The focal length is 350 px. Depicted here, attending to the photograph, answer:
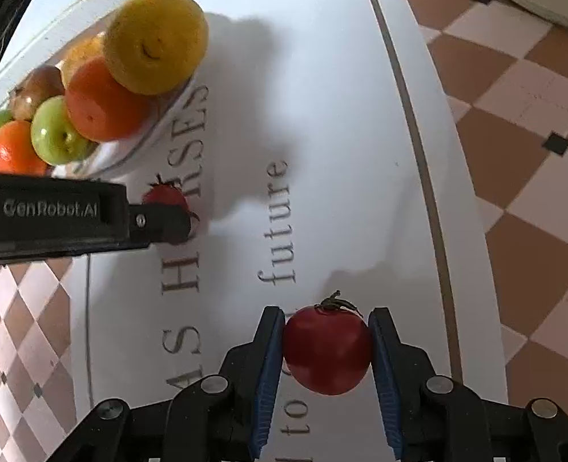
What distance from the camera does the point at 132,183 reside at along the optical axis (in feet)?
0.757

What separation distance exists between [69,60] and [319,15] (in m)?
0.198

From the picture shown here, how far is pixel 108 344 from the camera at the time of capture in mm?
204

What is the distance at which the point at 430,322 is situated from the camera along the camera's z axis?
14.1 cm

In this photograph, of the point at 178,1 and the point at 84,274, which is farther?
the point at 84,274

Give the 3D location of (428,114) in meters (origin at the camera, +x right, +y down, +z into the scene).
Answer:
(0.075, -0.061, 0.167)

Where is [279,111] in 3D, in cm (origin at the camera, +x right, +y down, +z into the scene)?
(-0.4, -7.1, 20.1)

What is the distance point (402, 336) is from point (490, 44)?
0.175 m

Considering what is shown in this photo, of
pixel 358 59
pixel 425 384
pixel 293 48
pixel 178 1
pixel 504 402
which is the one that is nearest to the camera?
pixel 425 384

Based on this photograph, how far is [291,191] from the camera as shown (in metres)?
0.183

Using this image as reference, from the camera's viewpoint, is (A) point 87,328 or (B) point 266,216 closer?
(B) point 266,216

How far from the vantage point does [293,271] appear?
0.171 metres

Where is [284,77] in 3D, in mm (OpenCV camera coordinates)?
(-2, -96, 208)

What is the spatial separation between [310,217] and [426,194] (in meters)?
0.058

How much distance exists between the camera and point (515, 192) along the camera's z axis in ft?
0.460

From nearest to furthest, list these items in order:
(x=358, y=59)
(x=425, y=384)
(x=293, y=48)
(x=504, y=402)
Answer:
(x=425, y=384) < (x=504, y=402) < (x=358, y=59) < (x=293, y=48)

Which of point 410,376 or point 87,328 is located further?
point 87,328

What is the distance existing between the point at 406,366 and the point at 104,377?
200mm

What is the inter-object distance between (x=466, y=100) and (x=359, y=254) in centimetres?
10.2

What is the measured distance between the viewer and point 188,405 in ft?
0.236

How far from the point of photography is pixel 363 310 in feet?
0.504

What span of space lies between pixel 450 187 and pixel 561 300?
77 millimetres

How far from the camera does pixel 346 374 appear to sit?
4.17 inches
